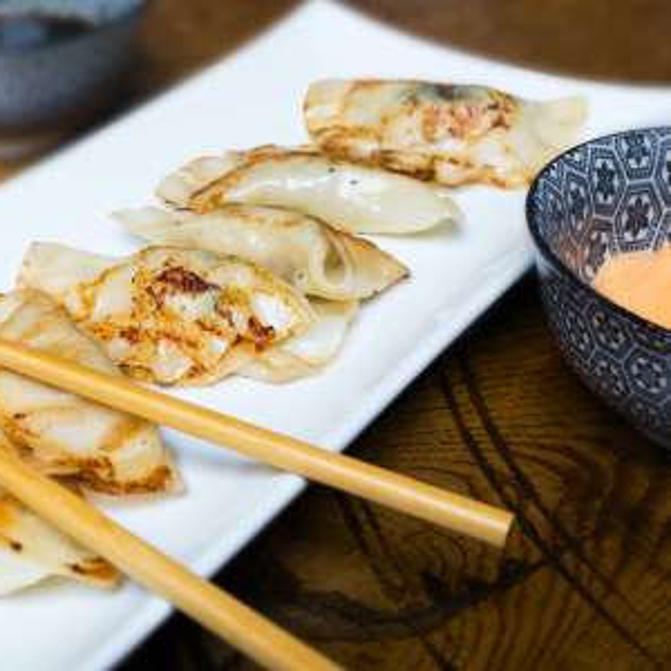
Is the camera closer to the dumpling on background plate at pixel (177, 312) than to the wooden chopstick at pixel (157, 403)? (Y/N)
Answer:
N
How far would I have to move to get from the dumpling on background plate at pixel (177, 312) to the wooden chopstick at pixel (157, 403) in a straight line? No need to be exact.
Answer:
0.07 m
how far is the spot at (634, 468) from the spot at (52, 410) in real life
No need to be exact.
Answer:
0.15 m
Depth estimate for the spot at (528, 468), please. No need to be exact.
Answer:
0.43 m
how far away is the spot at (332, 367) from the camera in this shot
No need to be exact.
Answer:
0.45 m
